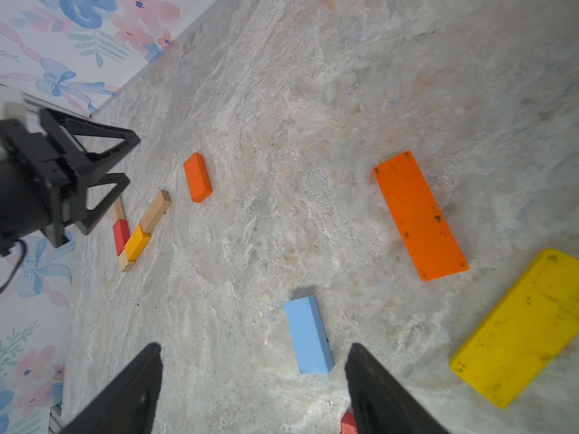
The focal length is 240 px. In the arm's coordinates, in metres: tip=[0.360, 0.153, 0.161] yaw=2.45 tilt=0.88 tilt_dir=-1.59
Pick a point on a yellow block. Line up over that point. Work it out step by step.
Yellow block: at (535, 328)
Where the gripper would land: (361, 307)
Error right in the picture ≈ 0.101 m
Error up in the picture ≈ 0.000 m
Picture right, in the arm's axes = (cos(yaw), sin(yaw)) = (cos(2.45), sin(2.45)) = (-0.770, 0.638)
Picture up, in the arm's axes = (-sin(yaw), cos(yaw)) = (-0.638, -0.770)
Move = error right × picture right + error up × picture up = 0.101 × (-0.770, 0.638) + 0.000 × (-0.638, -0.770) = (-0.078, 0.064) m
Goal = tip + move = (0.360, 0.153) + (-0.078, 0.064) = (0.282, 0.217) m
Distance to move = √((-0.078)² + 0.064²) = 0.101 m
Lined up to begin with (within 0.02 m)? 0.101 ≥ 0.02, so no
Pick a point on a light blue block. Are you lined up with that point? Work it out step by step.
Light blue block: at (307, 333)
Where the gripper would land: (361, 307)
Error right in the picture ≈ -0.043 m
Error up in the picture ≈ -0.024 m
Picture right, in the arm's axes = (cos(yaw), sin(yaw)) = (cos(2.45), sin(2.45)) = (-0.770, 0.638)
Picture up, in the arm's axes = (-sin(yaw), cos(yaw)) = (-0.638, -0.770)
Move = error right × picture right + error up × picture up = -0.043 × (-0.770, 0.638) + (-0.024) × (-0.638, -0.770) = (0.048, -0.009) m
Goal = tip + move = (0.360, 0.153) + (0.048, -0.009) = (0.408, 0.144) m
Distance to move = √(0.048² + (-0.009)²) = 0.049 m
Lined up (within 0.02 m)? 0.049 ≥ 0.02, so no
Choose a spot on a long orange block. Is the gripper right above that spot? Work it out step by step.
Long orange block: at (419, 216)
Where the gripper would land: (361, 307)
Error right in the picture ≈ 0.050 m
Error up in the picture ≈ 0.068 m
Picture right, in the arm's axes = (cos(yaw), sin(yaw)) = (cos(2.45), sin(2.45)) = (-0.770, 0.638)
Picture up, in the arm's axes = (-sin(yaw), cos(yaw)) = (-0.638, -0.770)
Move = error right × picture right + error up × picture up = 0.050 × (-0.770, 0.638) + 0.068 × (-0.638, -0.770) = (-0.082, -0.020) m
Goal = tip + move = (0.360, 0.153) + (-0.082, -0.020) = (0.278, 0.133) m
Distance to move = √((-0.082)² + (-0.020)²) = 0.084 m
Lined up (within 0.02 m)? 0.084 ≥ 0.02, so no
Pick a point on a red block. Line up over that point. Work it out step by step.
Red block: at (121, 236)
Where the gripper would land: (361, 307)
Error right in the picture ≈ -0.409 m
Error up in the picture ≈ 0.080 m
Picture right, in the arm's axes = (cos(yaw), sin(yaw)) = (cos(2.45), sin(2.45)) = (-0.770, 0.638)
Picture up, in the arm's axes = (-sin(yaw), cos(yaw)) = (-0.638, -0.770)
Move = error right × picture right + error up × picture up = -0.409 × (-0.770, 0.638) + 0.080 × (-0.638, -0.770) = (0.264, -0.323) m
Goal = tip + move = (0.360, 0.153) + (0.264, -0.323) = (0.624, -0.170) m
Distance to move = √(0.264² + (-0.323)²) = 0.417 m
Lined up to begin with (within 0.02 m)? 0.417 ≥ 0.02, so no
